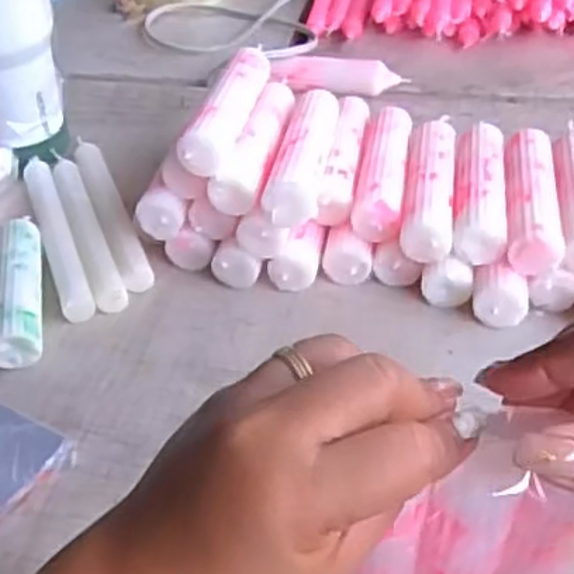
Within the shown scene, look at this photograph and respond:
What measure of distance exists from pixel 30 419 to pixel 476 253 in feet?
0.99

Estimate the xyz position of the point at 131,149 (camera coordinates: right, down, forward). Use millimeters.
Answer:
(-136, -120, 738)

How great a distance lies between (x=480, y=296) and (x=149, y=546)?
0.35m

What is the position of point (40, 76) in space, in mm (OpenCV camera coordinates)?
(-204, -174, 697)

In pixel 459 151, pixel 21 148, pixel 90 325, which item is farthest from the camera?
pixel 21 148

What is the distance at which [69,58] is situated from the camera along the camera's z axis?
2.907 ft

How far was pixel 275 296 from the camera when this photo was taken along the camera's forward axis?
58.5 centimetres

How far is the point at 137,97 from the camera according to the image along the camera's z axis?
2.693 feet

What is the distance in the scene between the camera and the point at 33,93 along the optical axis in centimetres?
69.6

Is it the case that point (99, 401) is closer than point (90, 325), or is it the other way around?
point (99, 401)

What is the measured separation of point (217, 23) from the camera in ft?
3.11

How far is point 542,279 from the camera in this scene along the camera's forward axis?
0.55 meters

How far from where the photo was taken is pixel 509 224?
55.0 centimetres

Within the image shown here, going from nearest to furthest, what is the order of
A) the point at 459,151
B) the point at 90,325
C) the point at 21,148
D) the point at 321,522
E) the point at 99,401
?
1. the point at 321,522
2. the point at 99,401
3. the point at 90,325
4. the point at 459,151
5. the point at 21,148

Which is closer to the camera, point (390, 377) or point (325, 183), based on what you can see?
point (390, 377)

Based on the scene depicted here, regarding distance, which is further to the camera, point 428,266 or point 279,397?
point 428,266

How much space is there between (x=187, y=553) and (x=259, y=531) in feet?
0.09

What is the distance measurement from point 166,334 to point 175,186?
0.11 m

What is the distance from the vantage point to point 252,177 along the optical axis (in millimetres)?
561

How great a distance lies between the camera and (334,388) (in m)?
0.24

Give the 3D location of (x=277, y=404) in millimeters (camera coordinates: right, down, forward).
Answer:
(-3, 33, 235)

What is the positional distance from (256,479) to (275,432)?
0.045ft

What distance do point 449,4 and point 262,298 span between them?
1.441 feet
